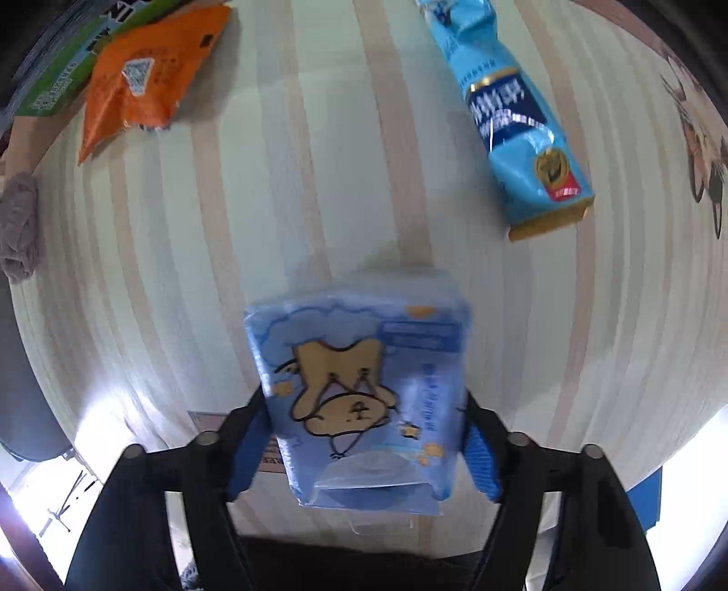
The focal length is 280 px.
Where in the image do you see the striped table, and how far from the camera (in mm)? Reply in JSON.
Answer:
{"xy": [273, 182], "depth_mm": 104}

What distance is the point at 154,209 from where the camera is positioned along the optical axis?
0.358ft

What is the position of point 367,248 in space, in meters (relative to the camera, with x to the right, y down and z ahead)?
(0.003, -0.024, 0.111)

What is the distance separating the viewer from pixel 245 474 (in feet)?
0.234

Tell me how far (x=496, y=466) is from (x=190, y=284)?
0.482 feet

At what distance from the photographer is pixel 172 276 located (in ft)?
0.392

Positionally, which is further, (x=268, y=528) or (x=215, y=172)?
(x=268, y=528)

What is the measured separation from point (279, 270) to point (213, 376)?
0.242 feet

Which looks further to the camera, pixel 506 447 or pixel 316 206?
pixel 316 206

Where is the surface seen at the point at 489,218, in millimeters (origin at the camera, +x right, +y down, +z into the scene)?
(53, -38, 104)

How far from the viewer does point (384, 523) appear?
175 mm

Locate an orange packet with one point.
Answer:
(141,87)

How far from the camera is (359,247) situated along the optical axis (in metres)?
0.111

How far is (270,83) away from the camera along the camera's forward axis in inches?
3.50

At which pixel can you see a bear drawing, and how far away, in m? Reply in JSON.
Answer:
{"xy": [364, 391], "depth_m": 0.084}

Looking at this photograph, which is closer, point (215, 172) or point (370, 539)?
point (215, 172)

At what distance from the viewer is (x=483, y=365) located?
0.410 feet

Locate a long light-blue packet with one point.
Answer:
[514, 118]

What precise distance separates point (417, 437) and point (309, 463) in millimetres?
42

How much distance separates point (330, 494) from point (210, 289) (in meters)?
0.107

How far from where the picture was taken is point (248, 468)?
7.5 centimetres
